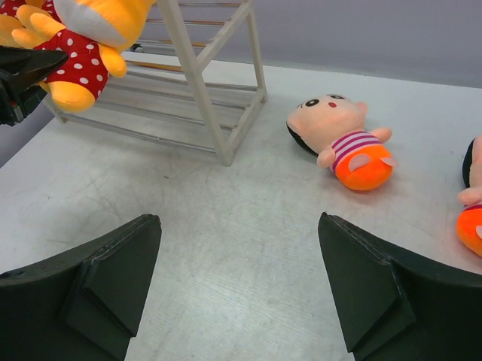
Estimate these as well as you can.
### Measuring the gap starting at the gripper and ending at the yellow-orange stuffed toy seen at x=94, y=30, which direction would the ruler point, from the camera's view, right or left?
left

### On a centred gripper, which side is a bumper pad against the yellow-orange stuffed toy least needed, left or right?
right

